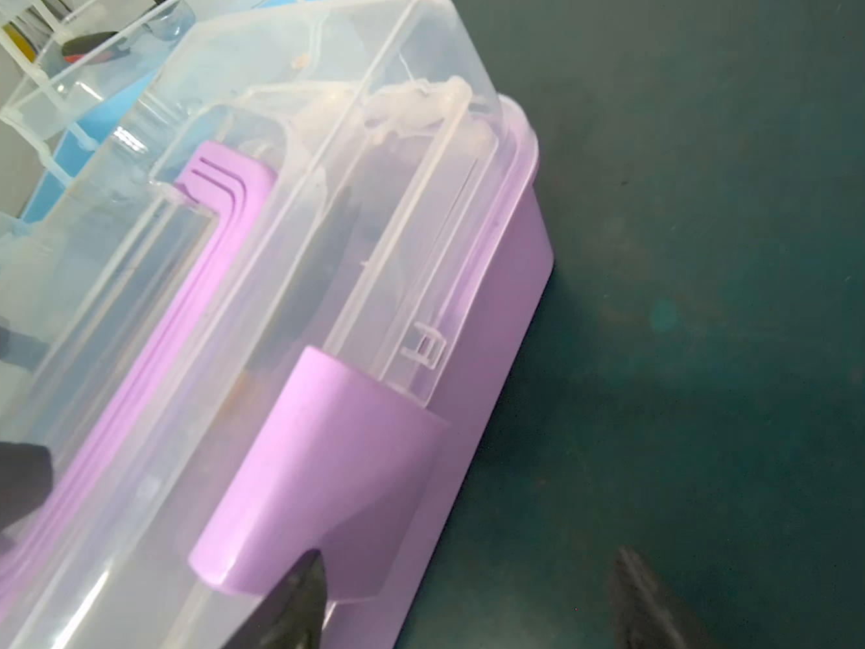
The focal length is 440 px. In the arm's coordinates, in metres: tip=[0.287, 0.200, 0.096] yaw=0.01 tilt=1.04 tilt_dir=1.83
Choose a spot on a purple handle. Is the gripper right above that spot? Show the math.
Purple handle: at (328, 484)
Going straight down, the gripper lands at: (537, 592)
Gap right in the image ~ -0.027 m
Gap up in the image ~ 0.019 m
Image right, in the arm's axes = (cos(yaw), sin(yaw)) = (cos(0.01), sin(0.01)) = (1.000, 0.010)
Image up, in the arm's axes = (-sin(yaw), cos(yaw)) = (-0.010, 1.000)
Move = gap right * image right + gap up * image up = -0.027 * (1.000, 0.010) + 0.019 * (-0.010, 1.000) = (-0.027, 0.019) m
Goal = tip + move = (0.287, 0.200) + (-0.027, 0.019) = (0.260, 0.219) m
Length of the move = sqrt((-0.027)**2 + 0.019**2) = 0.033 m
Lined up (within 0.02 m)? 0.033 >= 0.02, so no
